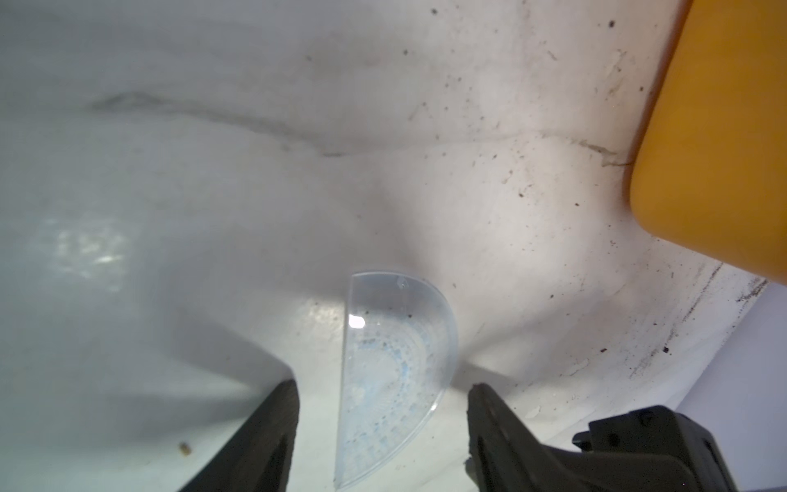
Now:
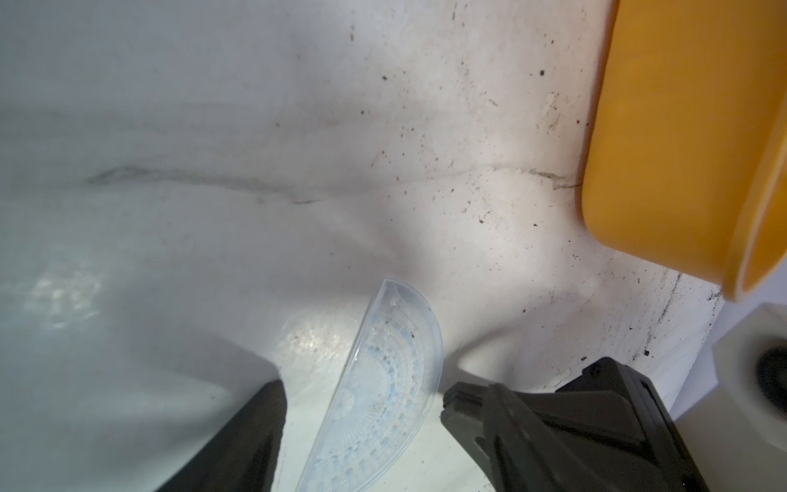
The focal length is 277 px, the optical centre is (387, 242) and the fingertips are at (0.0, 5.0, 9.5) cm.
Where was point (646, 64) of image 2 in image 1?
[737, 19]
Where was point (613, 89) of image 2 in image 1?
[690, 51]
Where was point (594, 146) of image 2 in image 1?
[656, 119]
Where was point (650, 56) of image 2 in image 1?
[744, 10]
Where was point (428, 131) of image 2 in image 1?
[476, 84]
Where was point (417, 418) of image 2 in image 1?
[427, 410]
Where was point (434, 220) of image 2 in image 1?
[471, 188]
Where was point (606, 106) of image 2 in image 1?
[677, 72]
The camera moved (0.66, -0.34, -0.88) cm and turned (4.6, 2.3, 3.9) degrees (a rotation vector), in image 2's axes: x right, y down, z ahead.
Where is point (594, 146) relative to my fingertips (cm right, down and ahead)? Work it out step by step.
Same point in image 1: (656, 119)
Lens distortion: small, but non-square pixels can throw off triangulation
Depth by eye ≈ 14.3 cm
Right of the camera ≈ 10.8 cm
Down from the camera ≈ -4.7 cm
Offset = (right, down, depth) − fingertips = (10.8, -4.7, 14.3) − (0.0, 5.0, 9.5) = (10.8, -9.7, 4.8) cm
Between the fingers? no
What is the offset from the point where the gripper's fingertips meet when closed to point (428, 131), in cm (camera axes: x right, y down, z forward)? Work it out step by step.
Same point in image 1: (476, 84)
Lens distortion: small
Corrected for the turn = (476, 84) rotated by (-4.6, -2.3, -3.9) degrees = (451, 109)
Shift in x = 451 − 428 = 23 px
Pixels from centre = 451 − 387 = 64 px
Depth = (focal length × move right − pixels from centre × move ahead) / shift = (277 × 0.66 − 64 × (-0.88)) / 23 = (182.82 − (-56.32)) / 23 = 239.14 / 23 = 10.4 cm
Right of the camera ≈ 1.6 cm
Down from the camera ≈ -3.9 cm
Offset = (right, down, depth) − fingertips = (1.6, -3.9, 10.4) − (0.0, 5.0, 9.5) = (1.6, -8.9, 0.9) cm
Between the fingers? no
